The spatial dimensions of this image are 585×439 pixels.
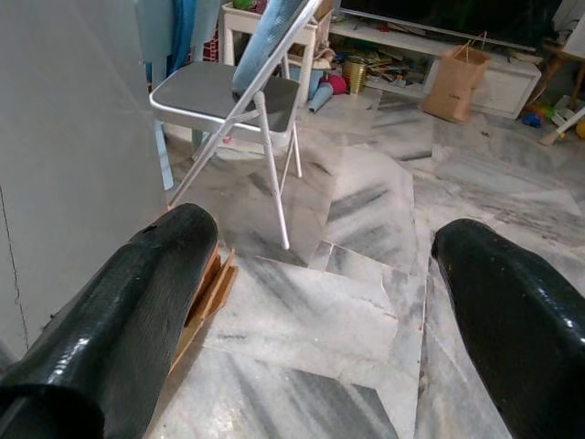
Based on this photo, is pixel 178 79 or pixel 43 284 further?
pixel 178 79

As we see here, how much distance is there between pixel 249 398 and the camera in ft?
2.690

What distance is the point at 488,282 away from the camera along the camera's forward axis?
0.254ft

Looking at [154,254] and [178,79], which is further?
[178,79]

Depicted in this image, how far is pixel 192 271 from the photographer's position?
0.090 metres

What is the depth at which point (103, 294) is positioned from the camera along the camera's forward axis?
0.061m

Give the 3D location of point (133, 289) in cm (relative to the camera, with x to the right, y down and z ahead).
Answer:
(-2.7, 1.3, 6.3)

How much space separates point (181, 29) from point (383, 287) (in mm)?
939

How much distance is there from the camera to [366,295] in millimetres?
1063

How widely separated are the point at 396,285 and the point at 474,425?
0.394m

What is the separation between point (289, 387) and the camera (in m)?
0.847

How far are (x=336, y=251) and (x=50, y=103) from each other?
2.930 feet

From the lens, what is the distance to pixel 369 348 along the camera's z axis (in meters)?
0.942

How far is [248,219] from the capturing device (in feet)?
4.052

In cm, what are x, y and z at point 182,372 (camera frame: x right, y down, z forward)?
(-24.8, 35.6, 83.9)

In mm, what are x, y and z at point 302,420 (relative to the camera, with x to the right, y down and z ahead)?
(24, 445, 802)

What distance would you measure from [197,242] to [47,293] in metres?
0.502

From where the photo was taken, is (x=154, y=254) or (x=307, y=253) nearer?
(x=154, y=254)

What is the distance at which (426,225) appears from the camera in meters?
1.336

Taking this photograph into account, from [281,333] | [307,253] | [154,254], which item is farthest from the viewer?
[307,253]

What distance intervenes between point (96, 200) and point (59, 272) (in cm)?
11.7

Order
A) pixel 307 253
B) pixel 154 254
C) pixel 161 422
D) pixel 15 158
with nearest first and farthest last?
pixel 154 254, pixel 15 158, pixel 161 422, pixel 307 253

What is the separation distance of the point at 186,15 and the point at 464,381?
1212mm
